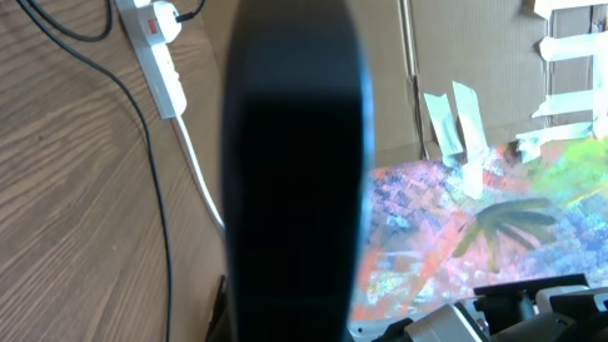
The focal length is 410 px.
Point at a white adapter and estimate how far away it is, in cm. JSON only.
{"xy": [153, 26], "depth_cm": 50.3}
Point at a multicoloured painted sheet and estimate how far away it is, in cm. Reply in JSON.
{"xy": [581, 211], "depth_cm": 111.1}
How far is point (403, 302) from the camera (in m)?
1.256
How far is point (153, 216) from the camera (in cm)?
48.9
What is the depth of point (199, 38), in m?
0.847
